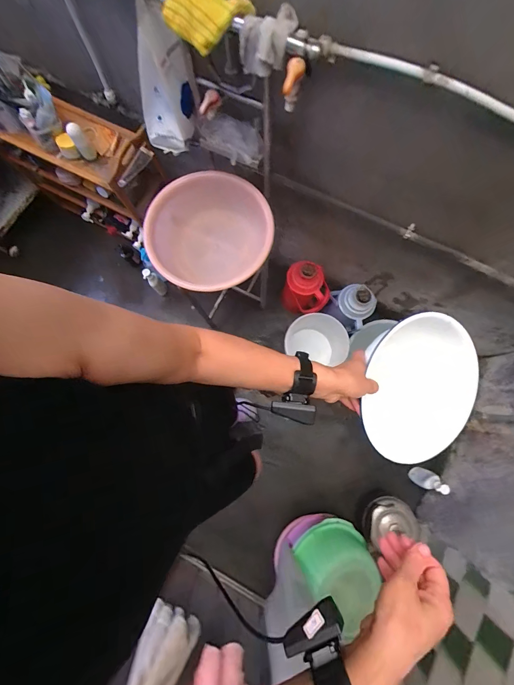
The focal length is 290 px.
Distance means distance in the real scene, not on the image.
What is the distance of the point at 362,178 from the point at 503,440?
1.08 meters

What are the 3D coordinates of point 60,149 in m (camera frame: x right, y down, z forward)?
(-0.649, -0.640, 0.942)

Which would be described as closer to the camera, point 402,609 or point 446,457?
point 402,609

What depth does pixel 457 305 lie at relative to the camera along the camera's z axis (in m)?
1.07

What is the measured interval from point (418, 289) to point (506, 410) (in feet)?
1.85

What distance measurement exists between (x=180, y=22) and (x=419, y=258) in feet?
3.20

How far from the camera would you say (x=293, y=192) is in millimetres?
999

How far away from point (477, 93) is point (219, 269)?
0.78m

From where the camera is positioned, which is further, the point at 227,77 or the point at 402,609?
the point at 227,77

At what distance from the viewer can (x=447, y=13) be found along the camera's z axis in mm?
558

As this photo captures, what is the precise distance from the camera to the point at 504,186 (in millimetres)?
848

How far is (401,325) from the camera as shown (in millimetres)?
536

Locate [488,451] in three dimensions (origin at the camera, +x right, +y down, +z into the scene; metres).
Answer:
(0.896, 0.417, 1.155)

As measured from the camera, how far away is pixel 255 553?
1357 millimetres

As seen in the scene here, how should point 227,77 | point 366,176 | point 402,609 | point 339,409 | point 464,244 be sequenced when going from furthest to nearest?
point 339,409 → point 464,244 → point 366,176 → point 227,77 → point 402,609

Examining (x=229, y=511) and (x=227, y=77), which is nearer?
(x=227, y=77)

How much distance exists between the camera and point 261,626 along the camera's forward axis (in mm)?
1180

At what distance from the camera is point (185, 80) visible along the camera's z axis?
27.07 inches

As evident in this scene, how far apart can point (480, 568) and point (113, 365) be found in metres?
1.29

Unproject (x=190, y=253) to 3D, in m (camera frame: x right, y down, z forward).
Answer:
(-0.234, -0.316, 1.026)

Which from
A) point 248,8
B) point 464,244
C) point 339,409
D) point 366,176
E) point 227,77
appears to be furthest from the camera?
point 339,409

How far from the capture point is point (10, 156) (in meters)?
1.10

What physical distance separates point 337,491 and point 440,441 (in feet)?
3.06
